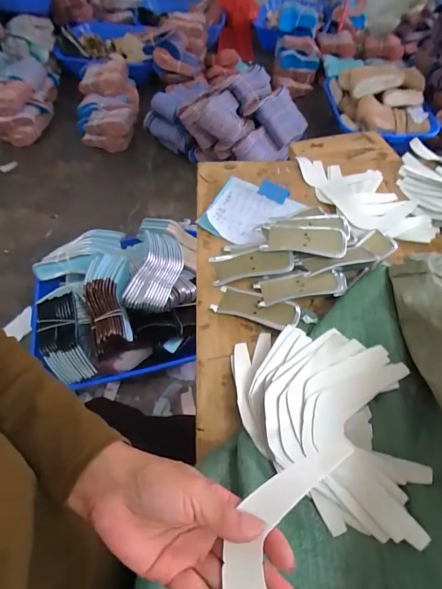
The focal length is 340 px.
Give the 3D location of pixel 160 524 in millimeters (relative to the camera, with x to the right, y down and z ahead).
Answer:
(-42, 166, 246)

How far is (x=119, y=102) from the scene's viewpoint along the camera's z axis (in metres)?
1.80

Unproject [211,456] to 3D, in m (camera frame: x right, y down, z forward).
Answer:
(-0.008, 0.173, 0.359)

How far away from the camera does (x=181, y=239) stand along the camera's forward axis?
1.19 m

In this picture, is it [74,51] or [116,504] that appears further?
[74,51]

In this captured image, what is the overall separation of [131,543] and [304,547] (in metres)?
0.17

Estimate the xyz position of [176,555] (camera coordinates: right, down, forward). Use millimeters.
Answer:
(-31, 187, 243)

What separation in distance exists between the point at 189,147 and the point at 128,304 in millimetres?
1074

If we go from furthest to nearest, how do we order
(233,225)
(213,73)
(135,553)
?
(213,73)
(233,225)
(135,553)

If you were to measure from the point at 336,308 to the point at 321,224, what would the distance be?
137 millimetres

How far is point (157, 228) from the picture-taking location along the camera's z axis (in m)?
1.15

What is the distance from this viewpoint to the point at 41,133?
1830mm

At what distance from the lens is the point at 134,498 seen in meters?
0.24

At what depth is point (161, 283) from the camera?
0.94m

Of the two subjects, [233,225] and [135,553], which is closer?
[135,553]

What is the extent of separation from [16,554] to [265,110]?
187.9cm

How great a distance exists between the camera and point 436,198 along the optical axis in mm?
574

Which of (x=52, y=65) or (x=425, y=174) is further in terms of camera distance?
(x=52, y=65)

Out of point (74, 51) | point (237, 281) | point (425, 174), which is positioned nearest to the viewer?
point (237, 281)

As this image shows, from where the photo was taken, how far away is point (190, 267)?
113.8 centimetres

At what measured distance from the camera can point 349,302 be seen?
17.22 inches

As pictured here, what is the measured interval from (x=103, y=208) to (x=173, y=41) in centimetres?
98.7

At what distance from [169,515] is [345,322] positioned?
30.0 centimetres
